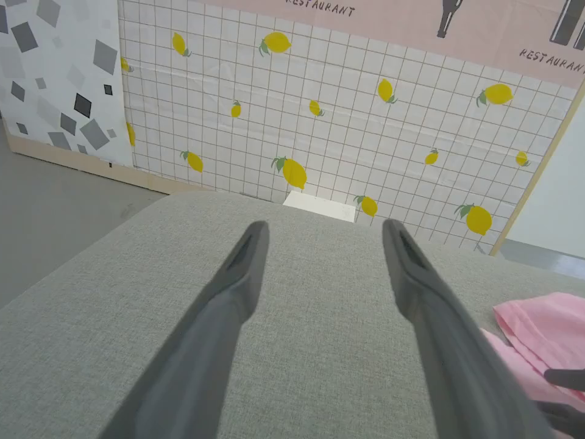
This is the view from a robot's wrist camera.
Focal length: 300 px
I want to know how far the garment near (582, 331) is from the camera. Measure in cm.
24.6
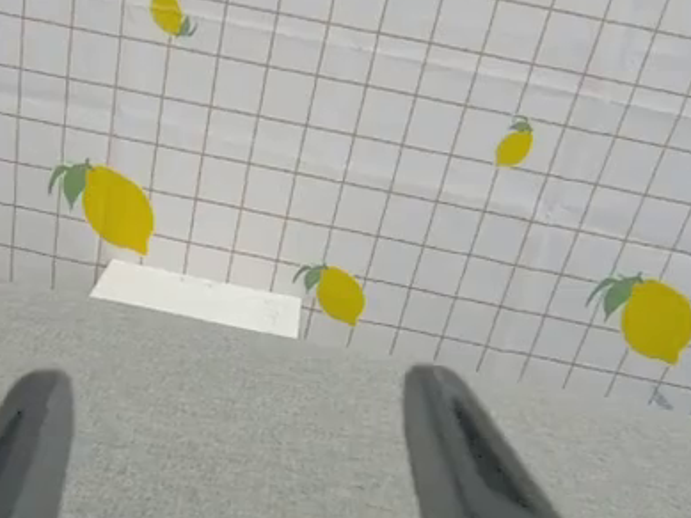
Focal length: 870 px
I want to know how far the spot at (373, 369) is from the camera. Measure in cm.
43.8
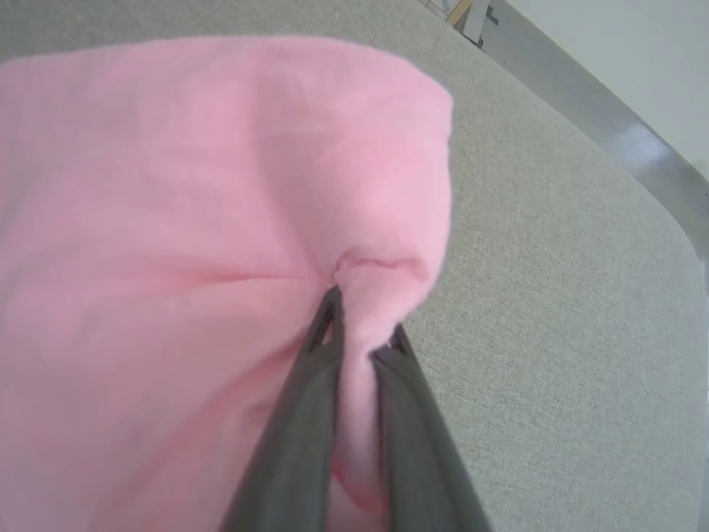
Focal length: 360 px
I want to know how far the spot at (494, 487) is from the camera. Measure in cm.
19.1
